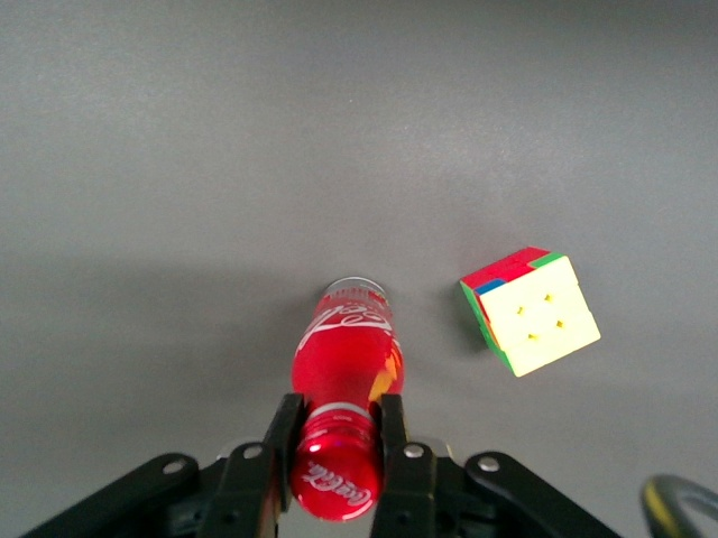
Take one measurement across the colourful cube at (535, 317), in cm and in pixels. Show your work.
Physical span ≈ 7.1 cm
Edges: (508, 257), (554, 360)
Span in the image = √((554 - 508)² + (360 - 257)²) = 113 px
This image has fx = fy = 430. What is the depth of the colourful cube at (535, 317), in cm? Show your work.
Depth = focal length × physical span / span in the image = 430 × 7.1 / 113 = 27.0 cm
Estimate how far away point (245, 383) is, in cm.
30.2
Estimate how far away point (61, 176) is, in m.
0.28
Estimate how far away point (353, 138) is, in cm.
28.1
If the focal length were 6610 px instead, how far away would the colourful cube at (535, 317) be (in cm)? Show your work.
Depth = focal length × physical span / span in the image = 6610 × 7.1 / 113 = 415.3 cm
